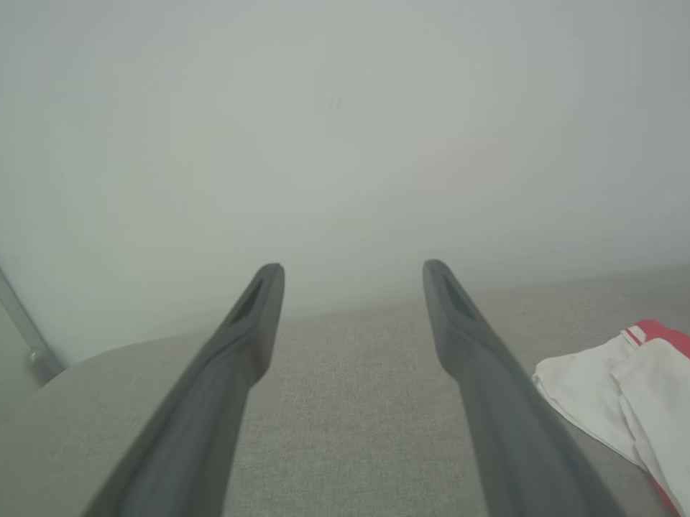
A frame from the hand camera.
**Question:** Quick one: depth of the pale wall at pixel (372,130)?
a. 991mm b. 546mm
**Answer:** b. 546mm

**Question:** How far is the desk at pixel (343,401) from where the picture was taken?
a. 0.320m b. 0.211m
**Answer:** a. 0.320m

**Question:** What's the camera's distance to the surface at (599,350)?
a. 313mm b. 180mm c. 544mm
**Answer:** a. 313mm

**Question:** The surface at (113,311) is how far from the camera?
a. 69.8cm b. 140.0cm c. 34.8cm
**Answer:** a. 69.8cm

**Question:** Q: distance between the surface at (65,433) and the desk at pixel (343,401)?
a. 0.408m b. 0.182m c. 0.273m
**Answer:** c. 0.273m

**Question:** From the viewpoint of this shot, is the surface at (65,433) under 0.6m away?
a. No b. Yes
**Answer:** b. Yes

